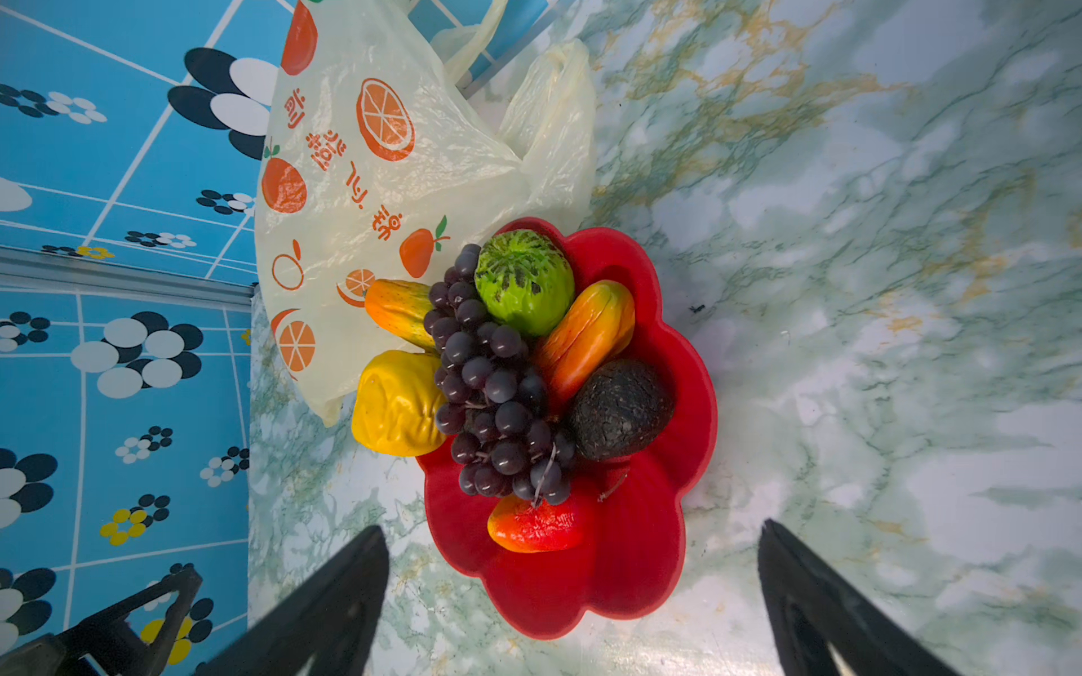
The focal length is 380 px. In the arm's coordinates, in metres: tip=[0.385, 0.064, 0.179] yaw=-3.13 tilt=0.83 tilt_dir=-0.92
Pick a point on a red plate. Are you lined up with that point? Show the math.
Red plate: at (617, 576)
Going straight down, the gripper lands at: (692, 470)
Offset right in the image ≈ -0.051 m
Offset up in the image ≈ -0.062 m
Image right, in the arm's axes = (cos(yaw), sin(yaw)) = (cos(-3.13), sin(-3.13)) = (-1.000, -0.012)
Image up, in the arm's axes = (-sin(yaw), cos(yaw)) = (0.012, -1.000)
Move = offset right × image right + offset up × image up = -0.051 × (-1.000, -0.012) + (-0.062) × (0.012, -1.000) = (0.050, 0.063) m
New position = tip + move = (0.385, 0.064) + (0.050, 0.063) = (0.435, 0.127) m
Distance to move = √(0.050² + 0.063²) = 0.080 m
Lined up (within 0.02 m)? 0.080 ≥ 0.02, so no
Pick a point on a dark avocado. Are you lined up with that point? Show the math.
Dark avocado: at (621, 407)
Going straight down, the gripper lands at: (692, 470)
Offset right in the image ≈ -0.035 m
Offset up in the image ≈ 0.028 m
Image right, in the arm's axes = (cos(yaw), sin(yaw)) = (cos(-3.13), sin(-3.13)) = (-1.000, -0.012)
Image up, in the arm's axes = (-sin(yaw), cos(yaw)) = (0.012, -1.000)
Move = offset right × image right + offset up × image up = -0.035 × (-1.000, -0.012) + 0.028 × (0.012, -1.000) = (0.035, -0.028) m
New position = tip + move = (0.385, 0.064) + (0.035, -0.028) = (0.420, 0.036) m
Distance to move = √(0.035² + (-0.028)²) = 0.045 m
Lined up (within 0.02 m)? 0.045 ≥ 0.02, so no
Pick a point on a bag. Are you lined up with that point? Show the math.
Bag: at (389, 177)
Going straight down, the gripper lands at: (692, 470)
Offset right in the image ≈ -0.246 m
Offset up in the image ≈ 0.215 m
Image right, in the arm's axes = (cos(yaw), sin(yaw)) = (cos(-3.13), sin(-3.13)) = (-1.000, -0.012)
Image up, in the arm's axes = (-sin(yaw), cos(yaw)) = (0.012, -1.000)
Move = offset right × image right + offset up × image up = -0.246 × (-1.000, -0.012) + 0.215 × (0.012, -1.000) = (0.249, -0.212) m
New position = tip + move = (0.385, 0.064) + (0.249, -0.212) = (0.634, -0.148) m
Distance to move = √(0.249² + (-0.212)²) = 0.327 m
Lined up (within 0.02 m)? 0.327 ≥ 0.02, so no
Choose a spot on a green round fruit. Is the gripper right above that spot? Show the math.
Green round fruit: at (524, 278)
Going straight down, the gripper lands at: (692, 470)
Offset right in the image ≈ -0.088 m
Offset up in the image ≈ 0.101 m
Image right, in the arm's axes = (cos(yaw), sin(yaw)) = (cos(-3.13), sin(-3.13)) = (-1.000, -0.012)
Image up, in the arm's axes = (-sin(yaw), cos(yaw)) = (0.012, -1.000)
Move = offset right × image right + offset up × image up = -0.088 × (-1.000, -0.012) + 0.101 × (0.012, -1.000) = (0.089, -0.100) m
New position = tip + move = (0.385, 0.064) + (0.089, -0.100) = (0.474, -0.036) m
Distance to move = √(0.089² + (-0.100)²) = 0.134 m
Lined up (within 0.02 m)? 0.134 ≥ 0.02, so no
